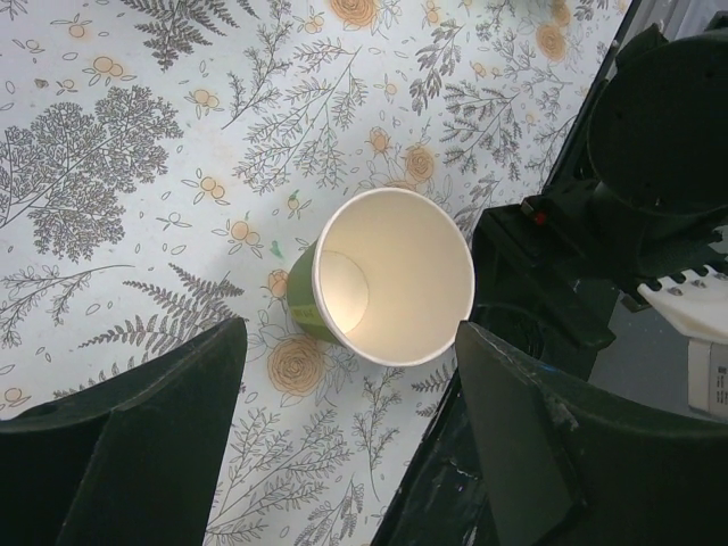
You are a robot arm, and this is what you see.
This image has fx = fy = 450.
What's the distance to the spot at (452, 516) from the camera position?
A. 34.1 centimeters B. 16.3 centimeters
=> A. 34.1 centimeters
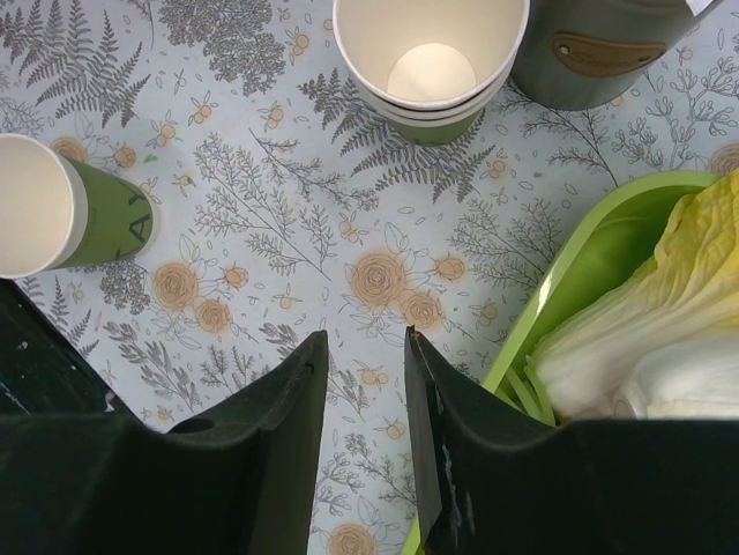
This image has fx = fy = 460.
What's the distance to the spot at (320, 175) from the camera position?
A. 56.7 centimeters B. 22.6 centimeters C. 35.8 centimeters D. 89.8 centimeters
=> C. 35.8 centimeters
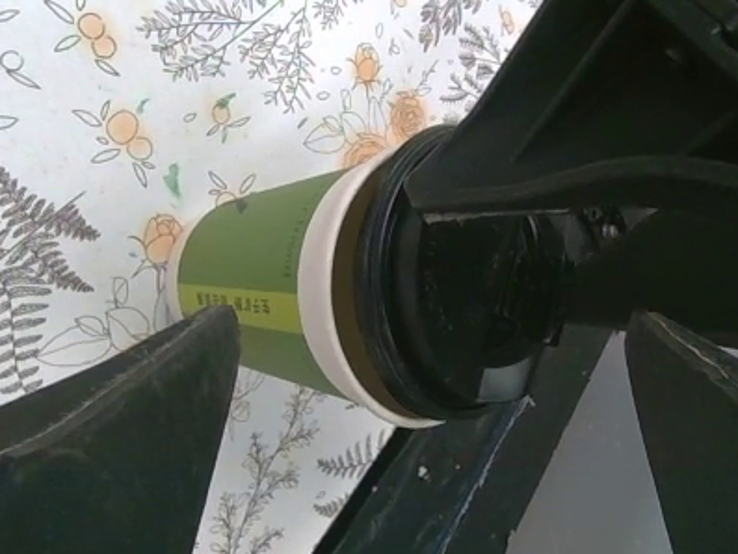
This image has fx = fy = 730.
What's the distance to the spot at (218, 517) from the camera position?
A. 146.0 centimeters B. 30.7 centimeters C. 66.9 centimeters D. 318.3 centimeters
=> B. 30.7 centimeters
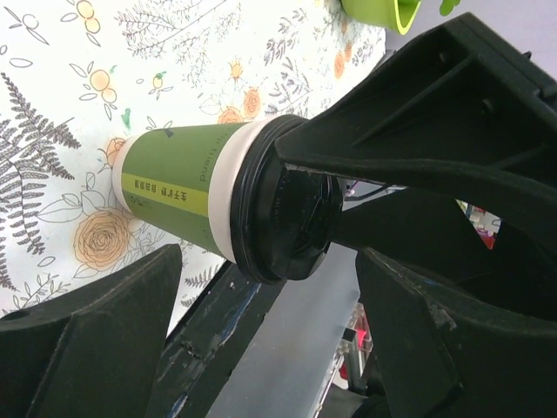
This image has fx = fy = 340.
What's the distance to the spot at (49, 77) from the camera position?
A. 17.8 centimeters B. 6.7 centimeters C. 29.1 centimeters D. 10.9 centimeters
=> A. 17.8 centimeters
